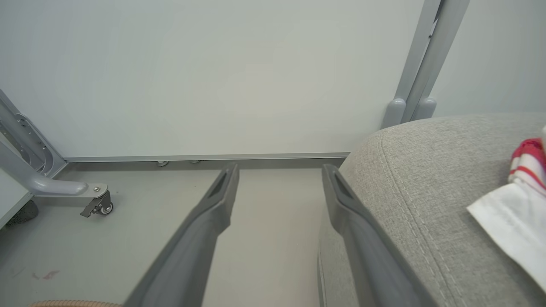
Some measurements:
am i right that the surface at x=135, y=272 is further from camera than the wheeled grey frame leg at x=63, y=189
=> no
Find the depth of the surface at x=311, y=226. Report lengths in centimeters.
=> ~49.5 centimeters
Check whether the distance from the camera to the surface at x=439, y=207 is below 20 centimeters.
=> yes
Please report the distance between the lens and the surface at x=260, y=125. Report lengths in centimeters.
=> ~52.5 centimeters
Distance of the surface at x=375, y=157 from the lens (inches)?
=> ~8.4 inches
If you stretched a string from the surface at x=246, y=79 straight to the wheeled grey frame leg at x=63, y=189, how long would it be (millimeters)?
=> ~545 millimeters
